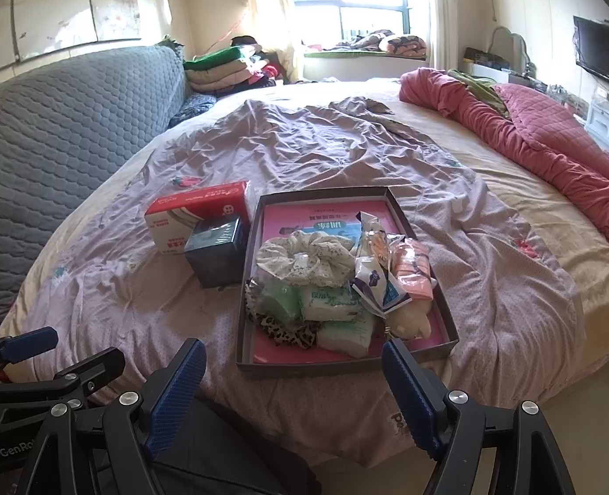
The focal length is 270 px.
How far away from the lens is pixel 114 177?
30.38 inches

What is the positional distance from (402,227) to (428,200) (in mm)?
122

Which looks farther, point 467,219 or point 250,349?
point 467,219

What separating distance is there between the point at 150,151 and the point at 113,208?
1.486 feet

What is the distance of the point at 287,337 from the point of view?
267 mm

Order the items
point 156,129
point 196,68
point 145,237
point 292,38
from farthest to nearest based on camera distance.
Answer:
point 292,38
point 196,68
point 156,129
point 145,237

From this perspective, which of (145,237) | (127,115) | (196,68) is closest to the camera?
(145,237)

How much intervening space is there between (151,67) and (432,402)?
5.854ft

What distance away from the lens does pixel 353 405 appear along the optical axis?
245 millimetres

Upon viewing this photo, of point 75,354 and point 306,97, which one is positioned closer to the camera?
point 75,354

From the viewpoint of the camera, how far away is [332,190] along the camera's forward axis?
45.8cm

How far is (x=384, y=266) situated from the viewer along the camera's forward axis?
0.258 meters

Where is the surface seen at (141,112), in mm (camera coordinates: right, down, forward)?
(-786, -680, 1042)

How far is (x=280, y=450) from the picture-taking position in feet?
0.725

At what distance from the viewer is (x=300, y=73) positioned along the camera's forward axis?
7.605ft

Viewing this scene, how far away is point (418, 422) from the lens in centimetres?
7.1

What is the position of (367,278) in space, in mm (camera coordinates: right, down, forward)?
(57, 27, 239)

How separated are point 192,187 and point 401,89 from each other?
3.500 ft

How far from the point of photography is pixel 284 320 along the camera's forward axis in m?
0.264

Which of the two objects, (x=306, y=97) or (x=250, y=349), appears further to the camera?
(x=306, y=97)

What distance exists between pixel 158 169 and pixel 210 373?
0.663 meters

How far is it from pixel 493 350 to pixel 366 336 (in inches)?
6.41

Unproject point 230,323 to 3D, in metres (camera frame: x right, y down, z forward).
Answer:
(-0.088, 0.089, 0.306)
